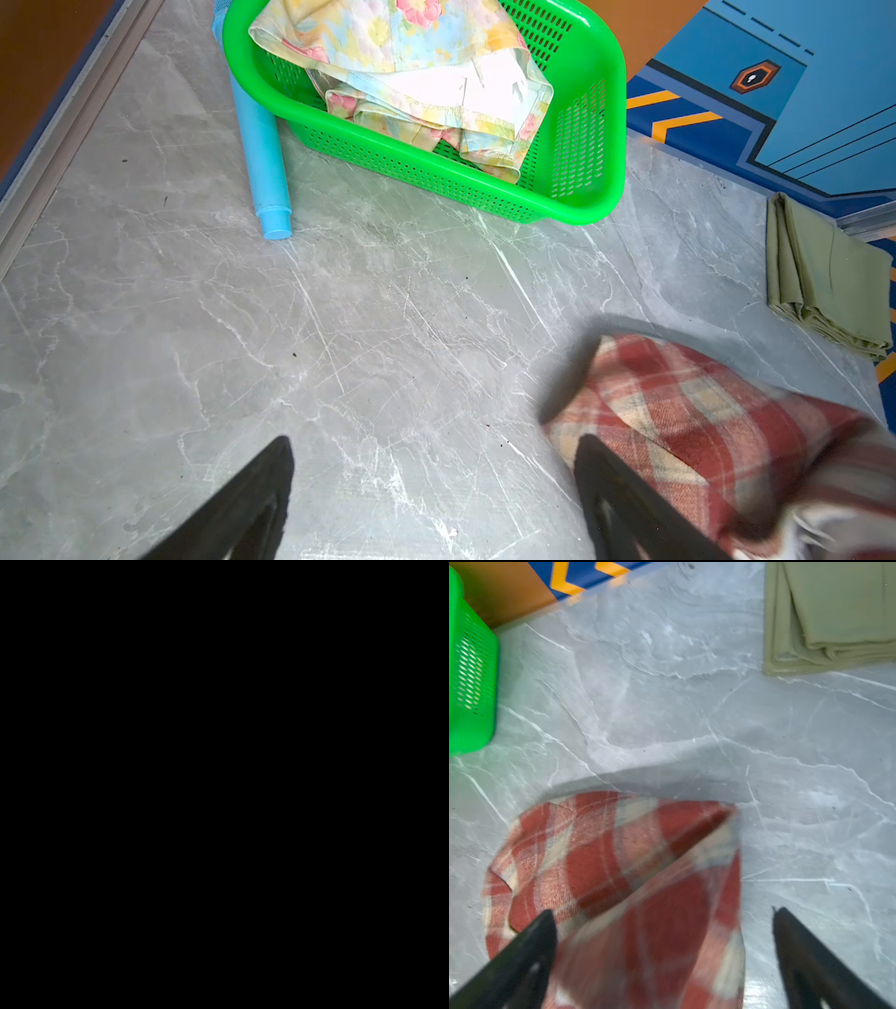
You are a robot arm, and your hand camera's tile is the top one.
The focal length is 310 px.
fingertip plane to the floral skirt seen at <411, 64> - 0.33m
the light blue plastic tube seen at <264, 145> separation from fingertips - 0.30m
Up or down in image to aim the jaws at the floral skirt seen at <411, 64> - up
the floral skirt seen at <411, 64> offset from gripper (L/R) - 0.02m left
